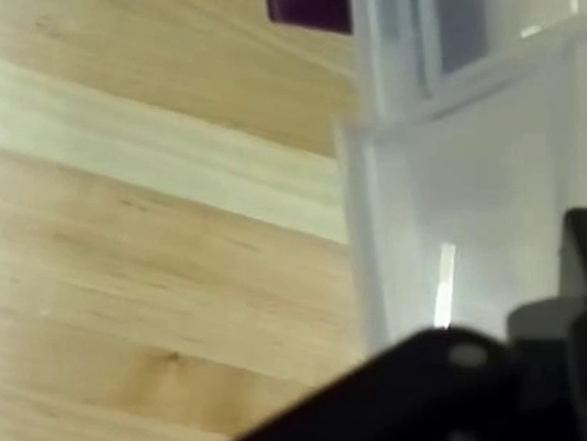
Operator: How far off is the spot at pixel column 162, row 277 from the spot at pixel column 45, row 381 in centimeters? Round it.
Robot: Roughly 5 centimeters.
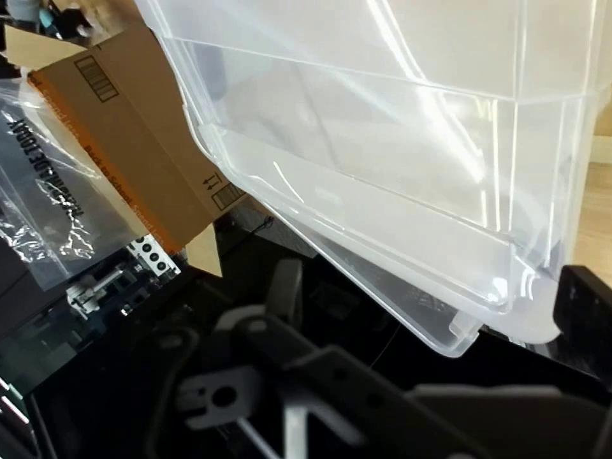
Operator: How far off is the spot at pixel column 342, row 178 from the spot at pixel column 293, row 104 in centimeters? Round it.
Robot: Roughly 7 centimeters.
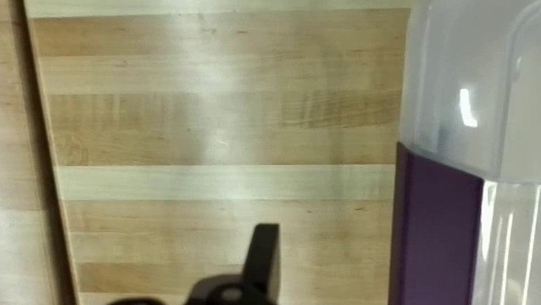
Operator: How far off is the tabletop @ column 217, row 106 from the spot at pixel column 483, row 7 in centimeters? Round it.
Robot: Roughly 22 centimeters.
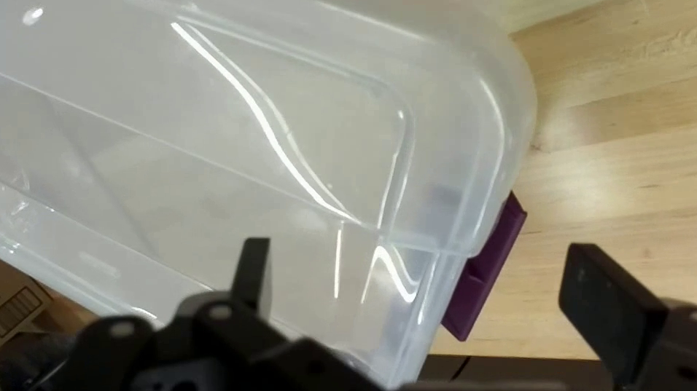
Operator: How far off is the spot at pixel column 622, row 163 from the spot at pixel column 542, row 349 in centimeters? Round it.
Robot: Roughly 18 centimeters.
